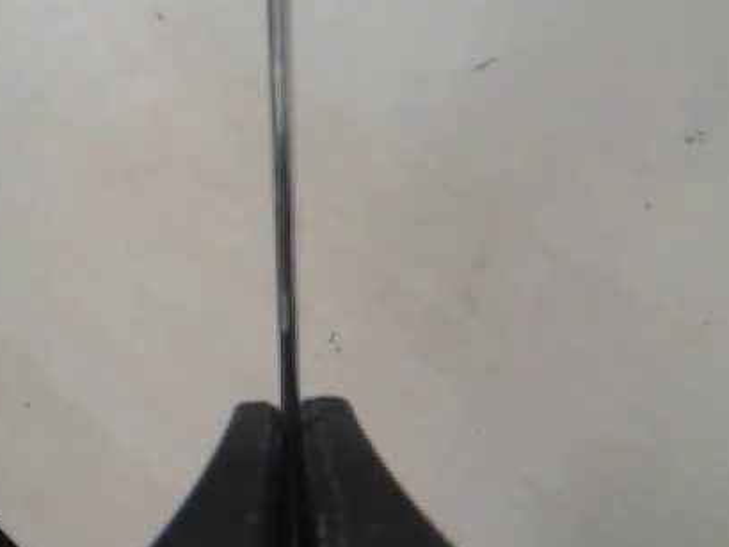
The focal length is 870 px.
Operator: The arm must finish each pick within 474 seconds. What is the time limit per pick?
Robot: 474 seconds
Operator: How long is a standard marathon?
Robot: About 42.2 kilometres
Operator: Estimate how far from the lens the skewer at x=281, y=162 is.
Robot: 191 millimeters.
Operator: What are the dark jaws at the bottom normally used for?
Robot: They are normally used for gripping and holding objects.
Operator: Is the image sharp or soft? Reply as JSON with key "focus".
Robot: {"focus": "soft"}
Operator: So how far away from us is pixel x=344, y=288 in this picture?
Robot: 187 millimeters.
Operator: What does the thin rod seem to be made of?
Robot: It seems to be made of shiny metal.
